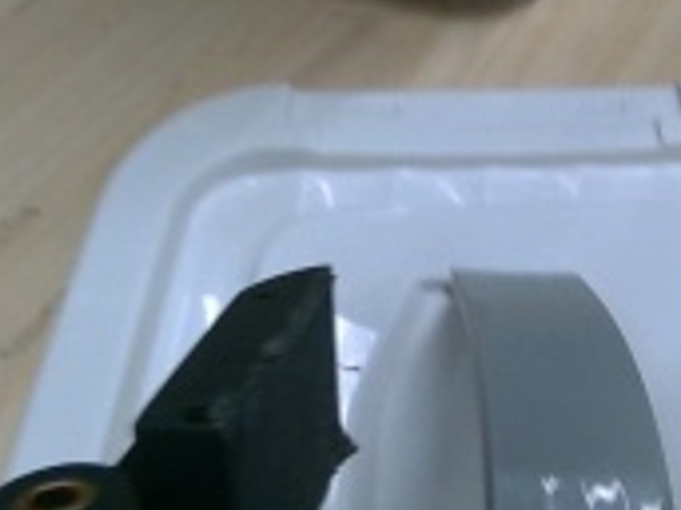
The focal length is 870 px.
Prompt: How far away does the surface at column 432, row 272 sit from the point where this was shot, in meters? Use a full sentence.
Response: In camera coordinates, the surface at column 432, row 272 has a depth of 0.188 m.

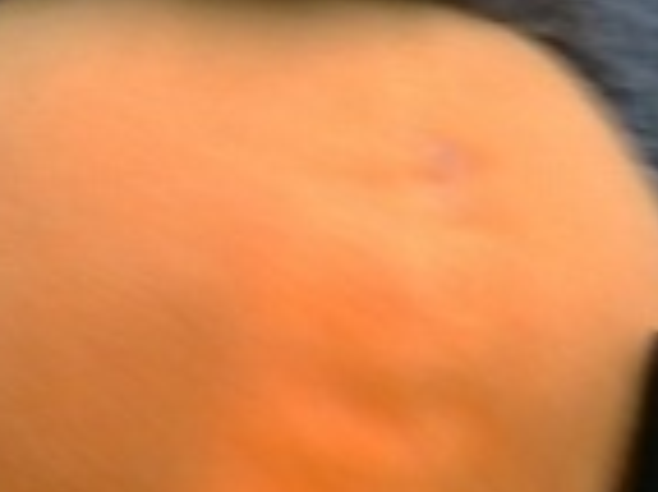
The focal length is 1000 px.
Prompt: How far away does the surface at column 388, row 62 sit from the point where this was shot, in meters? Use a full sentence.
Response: In camera coordinates, the surface at column 388, row 62 has a depth of 0.113 m.

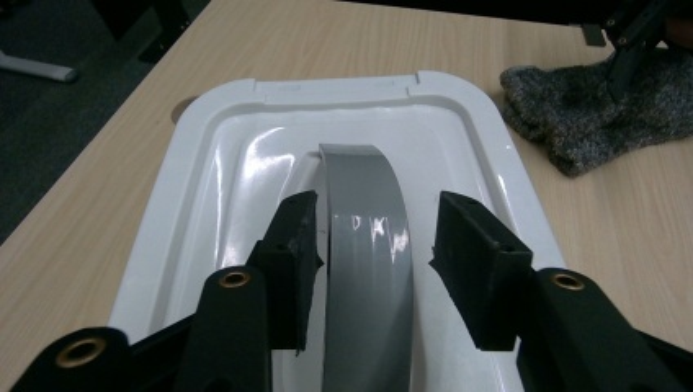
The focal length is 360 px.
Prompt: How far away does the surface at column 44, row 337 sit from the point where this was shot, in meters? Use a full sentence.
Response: In camera coordinates, the surface at column 44, row 337 has a depth of 0.253 m.

